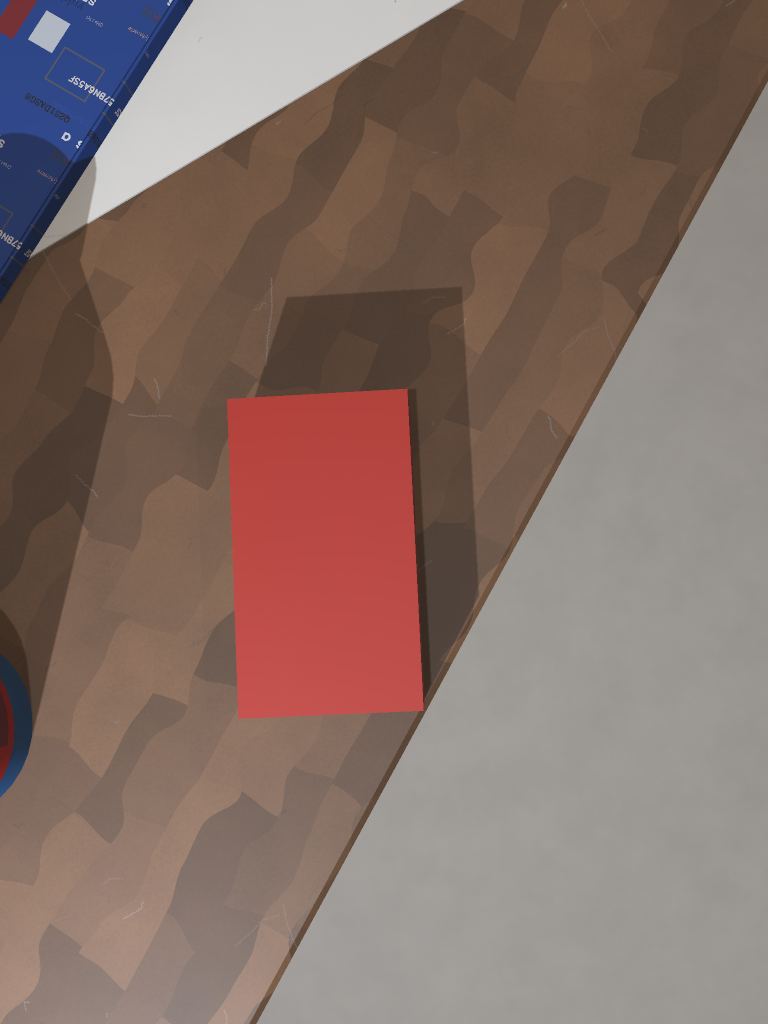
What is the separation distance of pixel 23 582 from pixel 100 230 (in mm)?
118

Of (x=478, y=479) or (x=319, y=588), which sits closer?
(x=319, y=588)

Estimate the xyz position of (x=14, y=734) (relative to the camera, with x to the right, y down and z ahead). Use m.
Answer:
(-0.112, 0.068, 0.322)

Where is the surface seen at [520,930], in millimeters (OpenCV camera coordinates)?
(156, 479, 1215)

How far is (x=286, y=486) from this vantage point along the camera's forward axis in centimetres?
30.5

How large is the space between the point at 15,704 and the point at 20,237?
5.81 inches

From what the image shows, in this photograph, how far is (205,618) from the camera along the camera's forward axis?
33.7 cm

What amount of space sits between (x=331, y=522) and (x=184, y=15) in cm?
18.3

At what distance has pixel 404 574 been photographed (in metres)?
0.30

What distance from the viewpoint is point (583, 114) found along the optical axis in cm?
34.5

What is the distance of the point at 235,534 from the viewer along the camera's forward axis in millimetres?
304

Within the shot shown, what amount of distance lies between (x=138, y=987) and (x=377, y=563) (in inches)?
6.06

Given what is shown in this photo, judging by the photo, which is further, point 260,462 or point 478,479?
point 478,479

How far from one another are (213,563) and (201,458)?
34 mm

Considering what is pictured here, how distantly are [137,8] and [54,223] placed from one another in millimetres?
74

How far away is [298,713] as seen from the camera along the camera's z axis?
0.30 metres

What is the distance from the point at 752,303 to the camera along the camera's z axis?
4.148 feet

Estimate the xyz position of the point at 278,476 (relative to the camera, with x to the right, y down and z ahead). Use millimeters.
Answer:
(-30, -10, 305)

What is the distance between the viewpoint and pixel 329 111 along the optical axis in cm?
34.9

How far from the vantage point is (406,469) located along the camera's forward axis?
0.997ft
